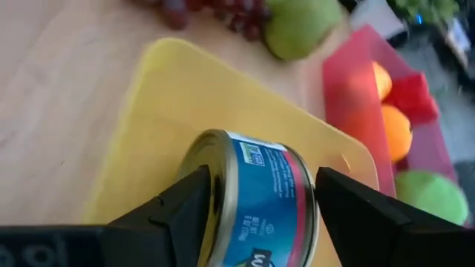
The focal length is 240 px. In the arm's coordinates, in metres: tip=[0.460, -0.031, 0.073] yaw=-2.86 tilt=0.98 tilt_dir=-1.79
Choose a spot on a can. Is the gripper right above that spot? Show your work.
Can: at (261, 233)
Where the gripper would land: (262, 174)
Offset right in the picture ≈ -0.008 m
Offset up in the picture ≈ -0.026 m
Picture right, in the arm's axes = (cos(yaw), sin(yaw)) = (cos(-2.86), sin(-2.86)) = (-0.961, -0.278)
Picture up, in the arm's axes = (-sin(yaw), cos(yaw)) = (0.278, -0.961)
Move = offset right × picture right + offset up × picture up = -0.008 × (-0.961, -0.278) + (-0.026) × (0.278, -0.961) = (0.000, 0.027) m
Goal = tip + move = (0.460, -0.031) + (0.000, 0.027) = (0.460, -0.004) m
Length of the move = √(0.000² + 0.027²) = 0.027 m
Lined up (within 0.02 m)? 0.027 ≥ 0.02, so no
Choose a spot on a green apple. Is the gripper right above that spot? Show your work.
Green apple: at (304, 19)
Where the gripper would land: (262, 174)
Offset right in the picture ≈ 0.070 m
Offset up in the picture ≈ 0.167 m
Picture right, in the arm's axes = (cos(yaw), sin(yaw)) = (cos(-2.86), sin(-2.86)) = (-0.961, -0.278)
Picture up, in the arm's axes = (-sin(yaw), cos(yaw)) = (0.278, -0.961)
Move = offset right × picture right + offset up × picture up = 0.070 × (-0.961, -0.278) + 0.167 × (0.278, -0.961) = (-0.021, -0.180) m
Goal = tip + move = (0.460, -0.031) + (-0.021, -0.180) = (0.439, -0.211) m
Length of the move = √((-0.021)² + (-0.180)²) = 0.181 m
Lined up (within 0.02 m)? 0.181 ≥ 0.02, so no
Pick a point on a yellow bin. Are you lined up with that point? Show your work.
Yellow bin: at (191, 96)
Where the gripper would land: (262, 174)
Offset right in the picture ≈ -0.013 m
Offset up in the picture ≈ 0.073 m
Picture right, in the arm's axes = (cos(yaw), sin(yaw)) = (cos(-2.86), sin(-2.86)) = (-0.961, -0.278)
Picture up, in the arm's axes = (-sin(yaw), cos(yaw)) = (0.278, -0.961)
Move = offset right × picture right + offset up × picture up = -0.013 × (-0.961, -0.278) + 0.073 × (0.278, -0.961) = (0.033, -0.067) m
Goal = tip + move = (0.460, -0.031) + (0.033, -0.067) = (0.493, -0.098) m
Length of the move = √(0.033² + (-0.067)²) = 0.075 m
Lined up (within 0.02 m)? 0.075 ≥ 0.02, so no
